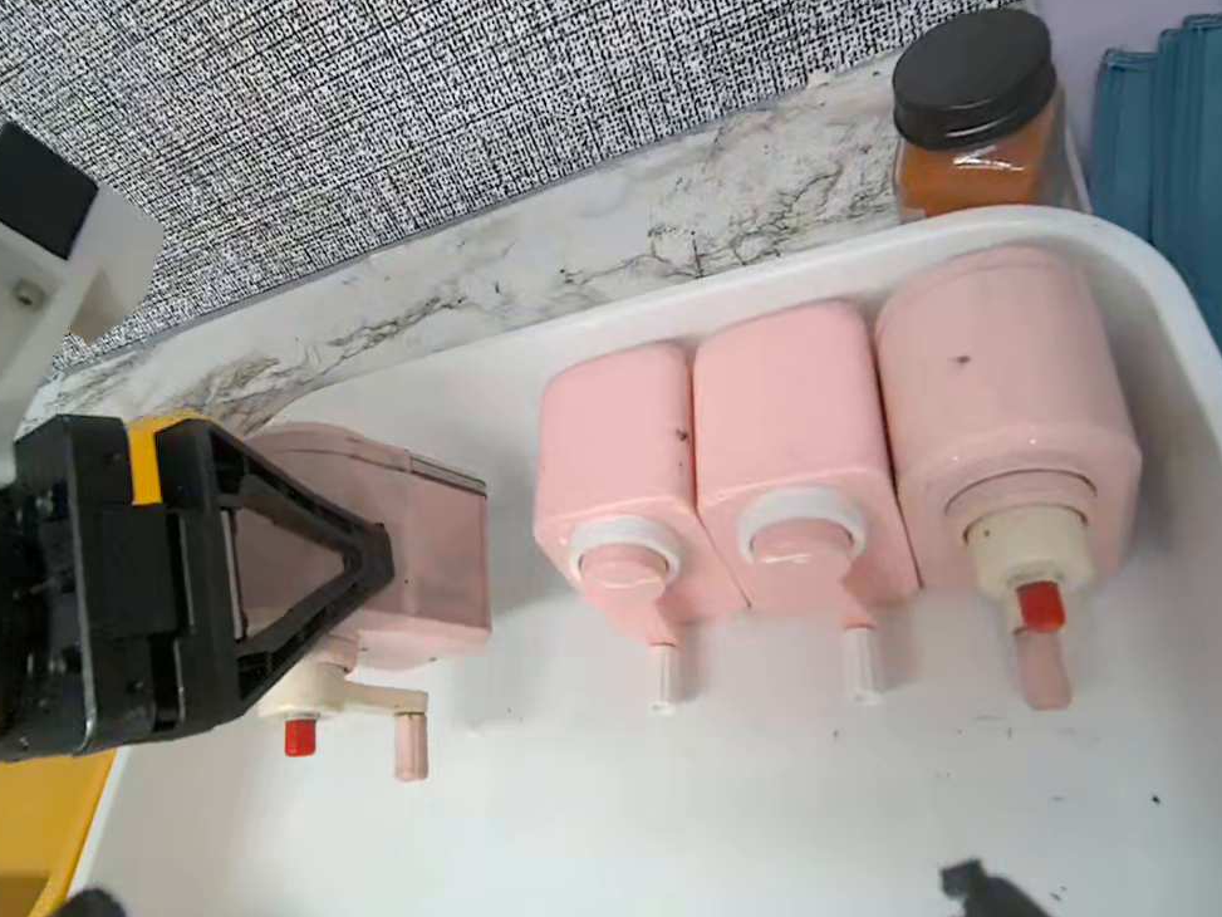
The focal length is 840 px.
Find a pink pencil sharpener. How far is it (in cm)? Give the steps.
Location: (795, 467)
Opposite edges: (708, 529), (894, 492)
Apparent span = √((894 − 708)² + (529 − 492)²) = 190 px
Physical span ≈ 5.3 cm
Depth = focal length × physical span ÷ apparent span = 840 × 5.3 ÷ 190 = 23.4 cm
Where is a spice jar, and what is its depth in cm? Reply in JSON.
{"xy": [971, 81], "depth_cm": 24.7}
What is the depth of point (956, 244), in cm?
26.1
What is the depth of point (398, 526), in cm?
26.0
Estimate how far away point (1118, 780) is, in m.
0.231
